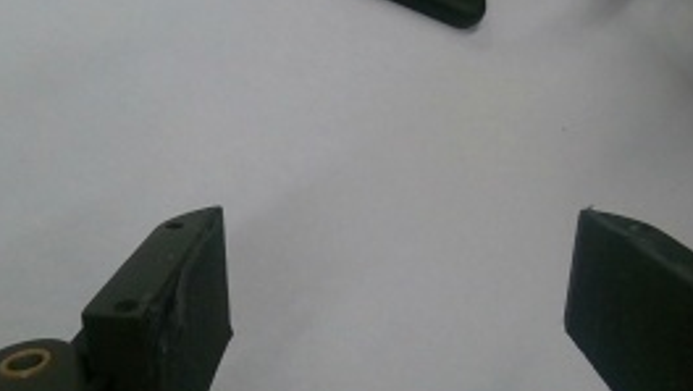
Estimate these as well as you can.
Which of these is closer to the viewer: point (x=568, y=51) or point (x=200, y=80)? Point (x=200, y=80) is nearer the lens.
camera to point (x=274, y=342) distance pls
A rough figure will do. That's 161mm.
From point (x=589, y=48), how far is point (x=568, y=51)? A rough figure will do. About 17mm apart.
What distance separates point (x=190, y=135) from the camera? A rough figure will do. 186mm or so.
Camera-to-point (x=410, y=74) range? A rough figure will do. Somewhere near 240mm.
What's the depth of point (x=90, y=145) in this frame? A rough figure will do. Depth: 171mm.
